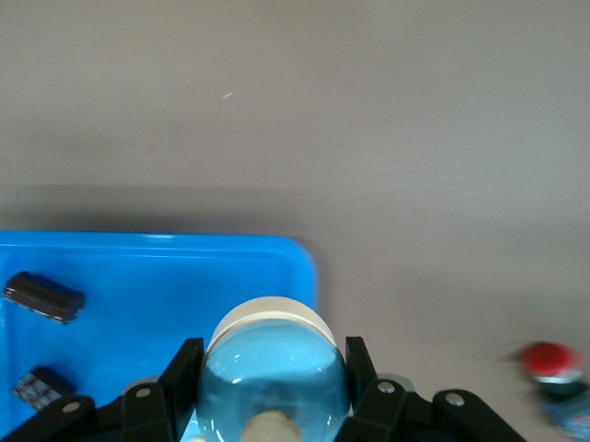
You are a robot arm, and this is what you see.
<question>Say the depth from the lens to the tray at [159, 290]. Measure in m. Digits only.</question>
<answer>0.338</answer>
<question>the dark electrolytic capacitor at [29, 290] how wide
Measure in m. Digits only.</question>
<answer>0.031</answer>
